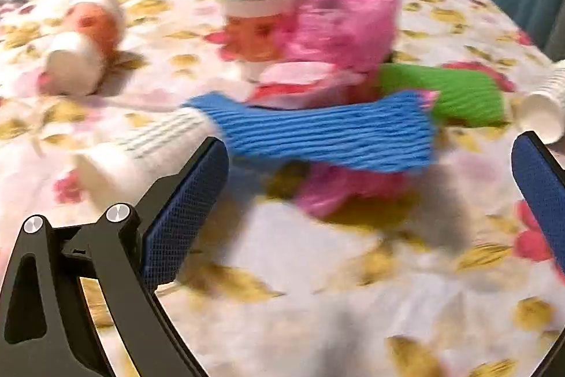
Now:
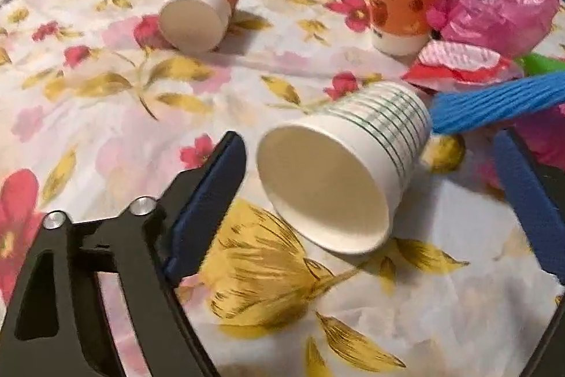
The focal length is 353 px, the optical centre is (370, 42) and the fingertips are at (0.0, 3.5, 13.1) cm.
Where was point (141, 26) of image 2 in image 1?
[43, 75]
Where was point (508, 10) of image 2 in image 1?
[346, 22]
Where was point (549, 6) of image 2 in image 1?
[382, 15]
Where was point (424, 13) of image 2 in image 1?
[271, 36]
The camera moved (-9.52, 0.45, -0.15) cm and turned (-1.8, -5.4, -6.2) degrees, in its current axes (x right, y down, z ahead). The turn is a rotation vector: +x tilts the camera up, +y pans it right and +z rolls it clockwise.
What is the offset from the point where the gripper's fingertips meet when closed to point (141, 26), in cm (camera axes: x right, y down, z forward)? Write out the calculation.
Same point in image 1: (43, 75)
Lens distortion: too large to triangulate
Estimated depth ≈ 25.6 cm
Right of the camera ≈ -19.6 cm
Down from the camera ≈ -1.4 cm
From the fingertips = (right, down, depth) - fingertips = (-19.6, -1.4, 25.6) - (0.0, 3.5, 13.1) = (-19.6, -4.9, 12.5) cm
Would closing now pinch that exact spot? no
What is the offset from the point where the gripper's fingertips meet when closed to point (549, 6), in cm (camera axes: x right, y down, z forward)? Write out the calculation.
Same point in image 1: (382, 15)
Lens distortion: too large to triangulate
Estimated depth ≈ 22.5 cm
Right of the camera ≈ 12.6 cm
Down from the camera ≈ -2.6 cm
From the fingertips = (right, down, depth) - fingertips = (12.6, -2.6, 22.5) - (0.0, 3.5, 13.1) = (12.6, -6.1, 9.4) cm
Would closing now pinch that exact spot? no
